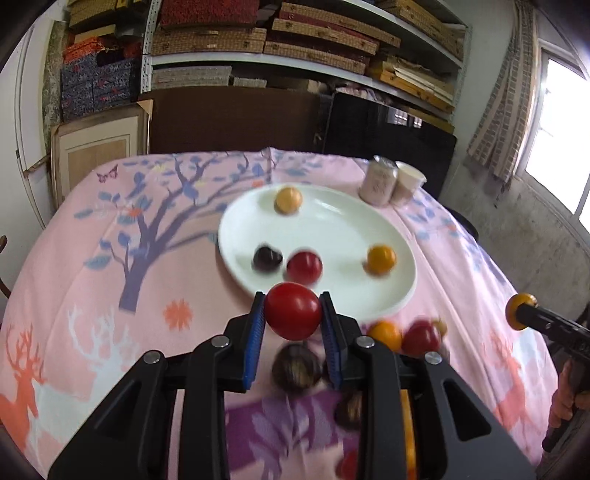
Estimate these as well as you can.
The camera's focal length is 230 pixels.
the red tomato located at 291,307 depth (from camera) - 4 in
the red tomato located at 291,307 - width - 1 in
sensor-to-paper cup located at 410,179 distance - 16 in
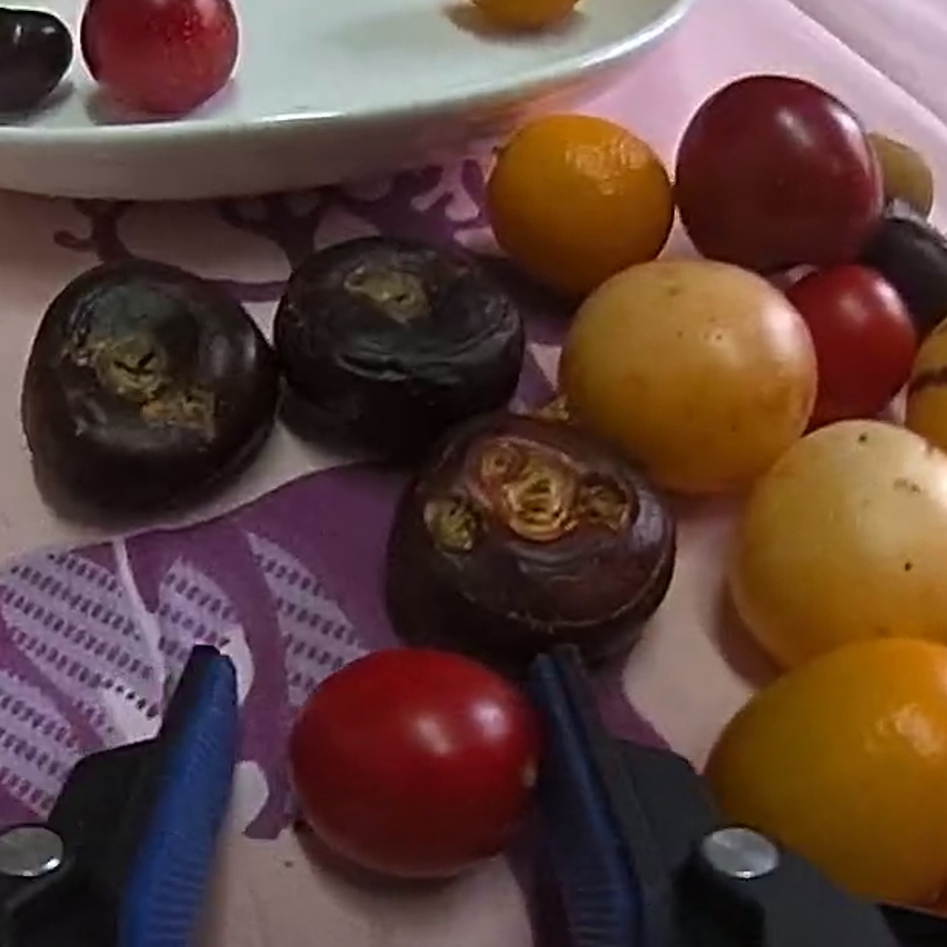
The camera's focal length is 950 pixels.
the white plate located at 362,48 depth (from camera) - 10 in
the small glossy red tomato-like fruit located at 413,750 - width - 1 in
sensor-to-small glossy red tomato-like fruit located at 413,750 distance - 4 in
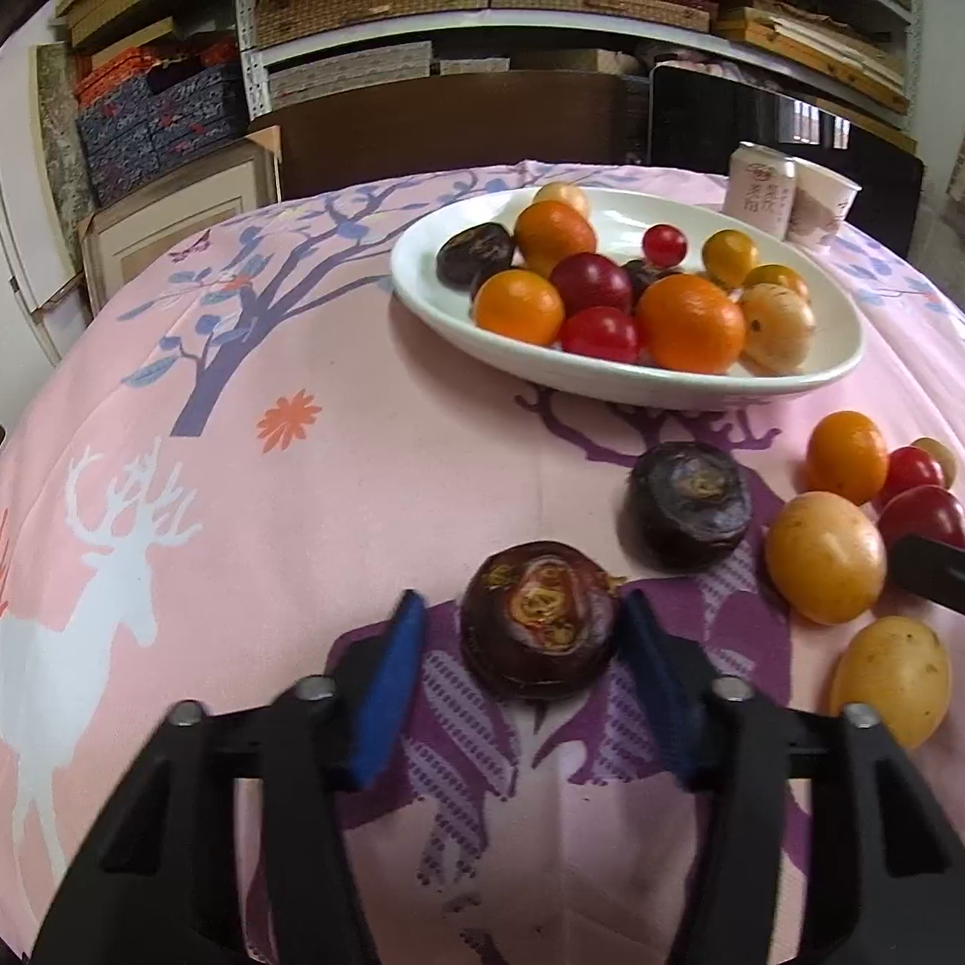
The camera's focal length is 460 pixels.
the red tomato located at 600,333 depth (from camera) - 6 in
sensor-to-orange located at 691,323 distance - 6 in
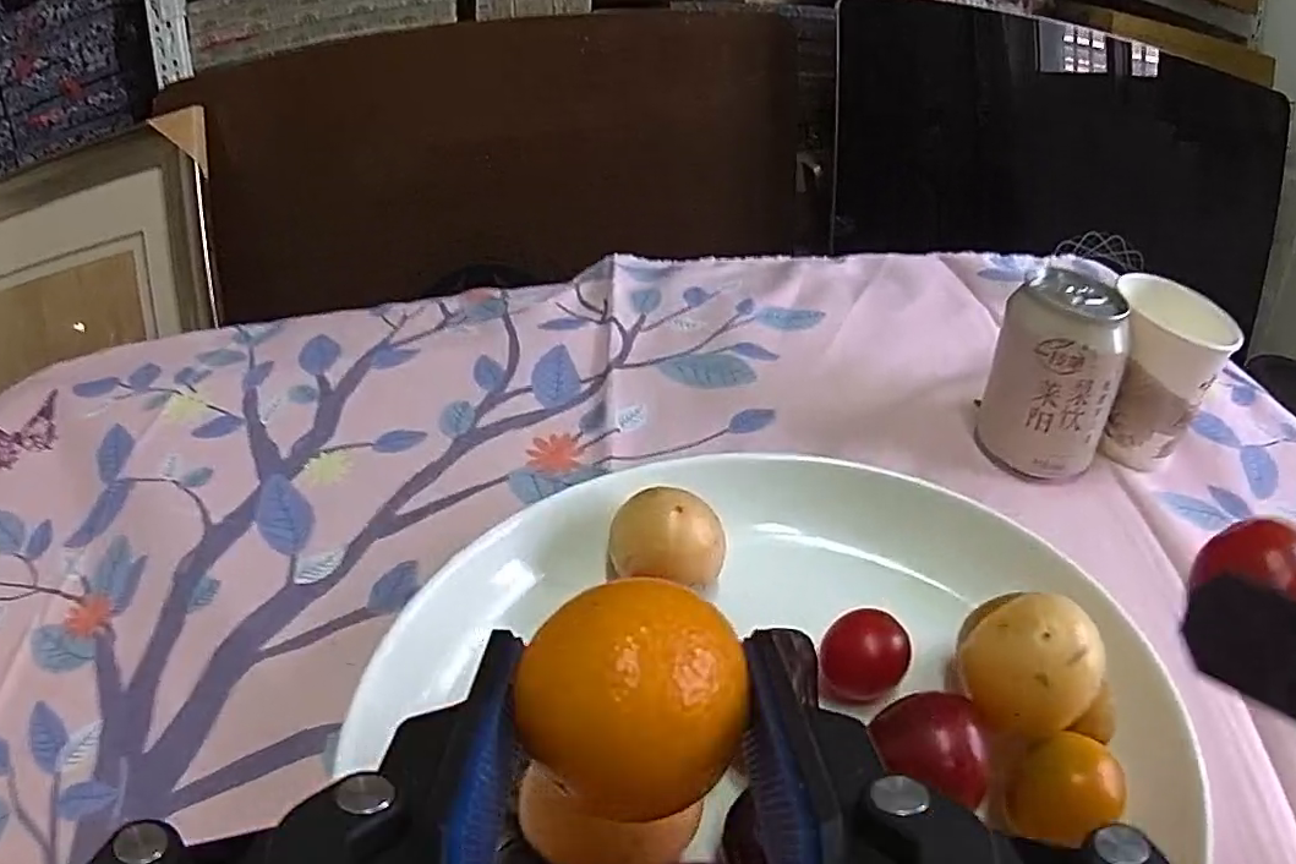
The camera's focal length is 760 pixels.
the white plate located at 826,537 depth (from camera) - 11 in
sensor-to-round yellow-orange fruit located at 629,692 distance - 4 in
